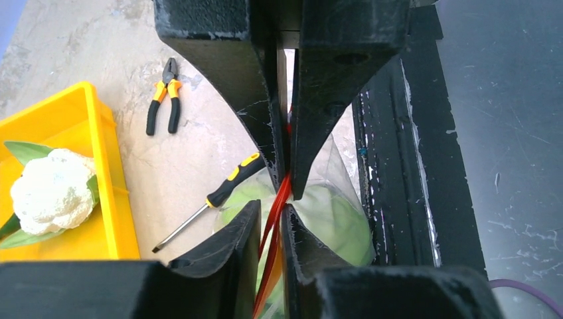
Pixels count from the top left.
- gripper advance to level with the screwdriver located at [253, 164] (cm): 16
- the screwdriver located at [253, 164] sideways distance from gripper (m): left 0.03
